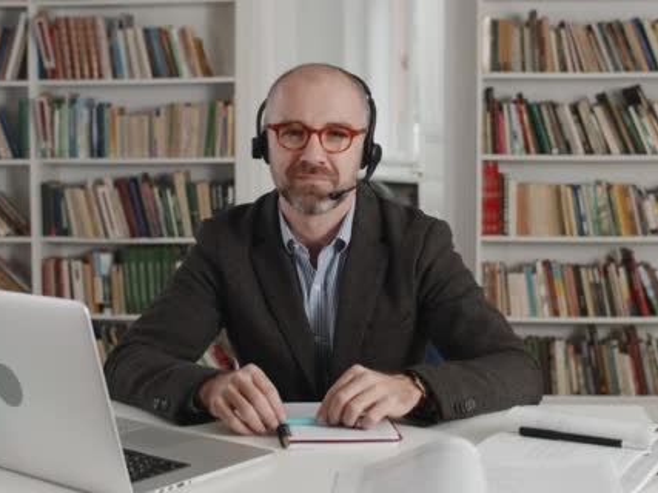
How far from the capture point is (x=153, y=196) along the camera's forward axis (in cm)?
492

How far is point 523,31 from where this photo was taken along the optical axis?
4767 mm

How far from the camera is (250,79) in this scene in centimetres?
493

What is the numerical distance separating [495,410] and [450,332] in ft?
1.03

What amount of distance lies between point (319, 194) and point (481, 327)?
0.38m

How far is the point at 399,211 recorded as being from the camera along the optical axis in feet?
7.52

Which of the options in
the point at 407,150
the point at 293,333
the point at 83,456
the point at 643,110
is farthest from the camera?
the point at 407,150

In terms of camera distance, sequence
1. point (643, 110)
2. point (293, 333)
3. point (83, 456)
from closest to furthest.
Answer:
point (83, 456) < point (293, 333) < point (643, 110)

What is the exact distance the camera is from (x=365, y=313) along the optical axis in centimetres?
218

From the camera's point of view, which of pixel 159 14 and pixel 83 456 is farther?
pixel 159 14

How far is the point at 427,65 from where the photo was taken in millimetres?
5599

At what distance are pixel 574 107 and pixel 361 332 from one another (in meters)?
2.87

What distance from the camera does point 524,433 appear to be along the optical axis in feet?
5.44

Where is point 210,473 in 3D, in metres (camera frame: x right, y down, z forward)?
(-0.15, 0.29, 1.48)

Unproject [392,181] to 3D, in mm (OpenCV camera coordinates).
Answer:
(335, -347, 6153)

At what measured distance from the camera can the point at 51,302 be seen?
1.31 m

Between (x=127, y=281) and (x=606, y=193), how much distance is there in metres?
2.05

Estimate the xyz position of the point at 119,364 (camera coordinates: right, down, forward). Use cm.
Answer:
(-36, 20, 201)

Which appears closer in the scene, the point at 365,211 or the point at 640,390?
the point at 365,211

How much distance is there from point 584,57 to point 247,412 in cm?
344

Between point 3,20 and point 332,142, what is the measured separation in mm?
3356

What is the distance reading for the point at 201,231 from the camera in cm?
228

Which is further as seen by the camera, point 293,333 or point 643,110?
point 643,110
